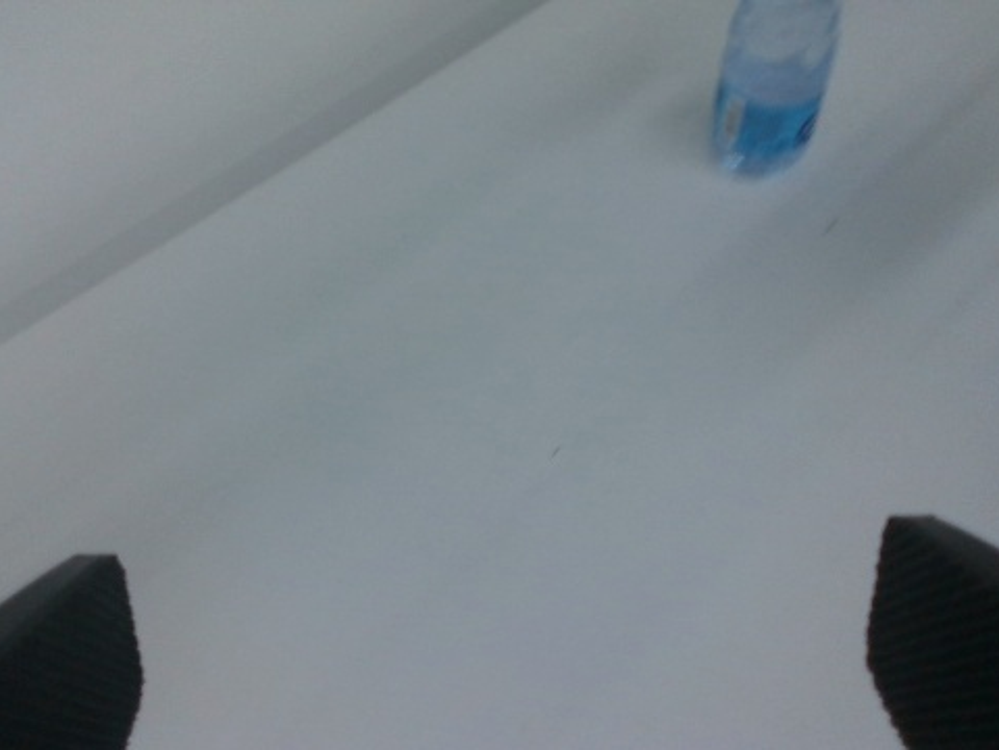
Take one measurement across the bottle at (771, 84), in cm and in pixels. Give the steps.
Actual span ≈ 6.3 cm
Edges: (720, 74), (824, 95)
Apparent span = √((824 - 720)² + (95 - 74)²) = 106 px
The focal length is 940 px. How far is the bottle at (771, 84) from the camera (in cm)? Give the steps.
Distance = focal length × actual span / apparent span = 940 × 6.3 / 106 = 55.9 cm
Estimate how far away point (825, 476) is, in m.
0.482
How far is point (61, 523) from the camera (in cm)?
50.5
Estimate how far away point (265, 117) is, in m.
0.671
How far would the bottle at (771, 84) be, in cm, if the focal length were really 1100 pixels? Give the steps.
Distance = focal length × actual span / apparent span = 1100 × 6.3 / 106 = 65.4 cm
